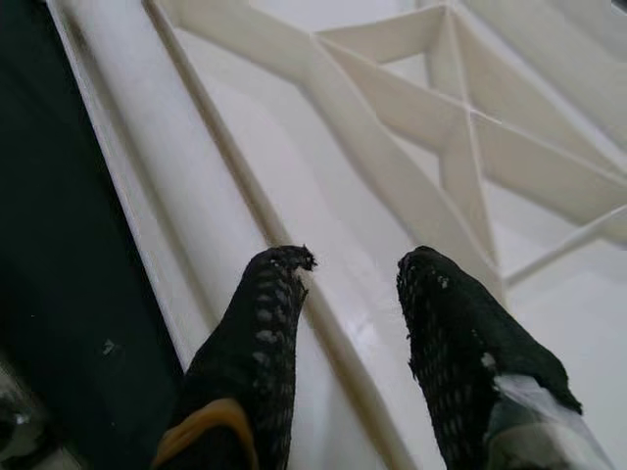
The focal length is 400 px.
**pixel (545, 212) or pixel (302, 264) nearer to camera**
pixel (302, 264)

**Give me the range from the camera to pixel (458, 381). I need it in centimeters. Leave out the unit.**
6.2

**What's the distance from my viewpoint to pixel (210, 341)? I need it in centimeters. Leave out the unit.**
6.5

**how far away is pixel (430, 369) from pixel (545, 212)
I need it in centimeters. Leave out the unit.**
13.3

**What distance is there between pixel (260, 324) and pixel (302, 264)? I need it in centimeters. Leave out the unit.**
2.7

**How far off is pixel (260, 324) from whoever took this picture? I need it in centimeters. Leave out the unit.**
6.6

